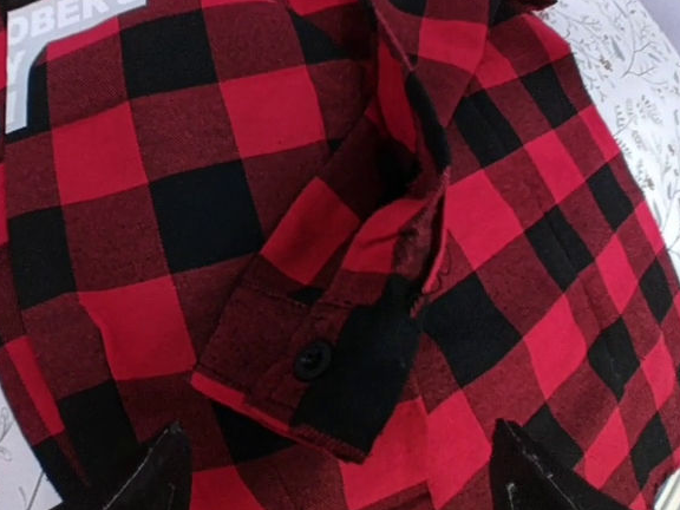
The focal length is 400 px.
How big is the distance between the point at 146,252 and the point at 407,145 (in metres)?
0.111

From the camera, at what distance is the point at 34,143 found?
0.426 ft

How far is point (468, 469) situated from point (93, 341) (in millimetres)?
163

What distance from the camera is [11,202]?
123 millimetres

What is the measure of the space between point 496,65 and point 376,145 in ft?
0.398

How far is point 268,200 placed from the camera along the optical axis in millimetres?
152

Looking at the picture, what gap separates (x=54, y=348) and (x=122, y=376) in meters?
0.029

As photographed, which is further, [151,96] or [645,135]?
[645,135]

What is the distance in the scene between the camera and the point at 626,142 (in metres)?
0.255

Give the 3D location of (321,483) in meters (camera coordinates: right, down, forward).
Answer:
(-0.007, 0.086, 0.135)

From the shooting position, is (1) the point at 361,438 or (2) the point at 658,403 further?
(2) the point at 658,403

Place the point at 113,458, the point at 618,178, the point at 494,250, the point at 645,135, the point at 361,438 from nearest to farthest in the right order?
1. the point at 361,438
2. the point at 113,458
3. the point at 494,250
4. the point at 618,178
5. the point at 645,135

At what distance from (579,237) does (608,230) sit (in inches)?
1.36

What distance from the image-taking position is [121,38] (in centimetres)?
13.8

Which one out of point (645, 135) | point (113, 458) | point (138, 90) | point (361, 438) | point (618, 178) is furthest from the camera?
point (645, 135)

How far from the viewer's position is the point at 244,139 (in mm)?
152

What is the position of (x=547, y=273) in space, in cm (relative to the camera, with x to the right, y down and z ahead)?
(10.9, 1.0, 19.3)

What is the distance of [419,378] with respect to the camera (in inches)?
6.24

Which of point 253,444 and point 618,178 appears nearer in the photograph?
point 253,444

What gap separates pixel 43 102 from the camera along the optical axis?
0.132 metres

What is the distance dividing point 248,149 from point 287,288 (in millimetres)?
57

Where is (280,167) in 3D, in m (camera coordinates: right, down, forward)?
(-0.024, -0.035, 0.156)

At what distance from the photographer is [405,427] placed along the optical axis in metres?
0.144
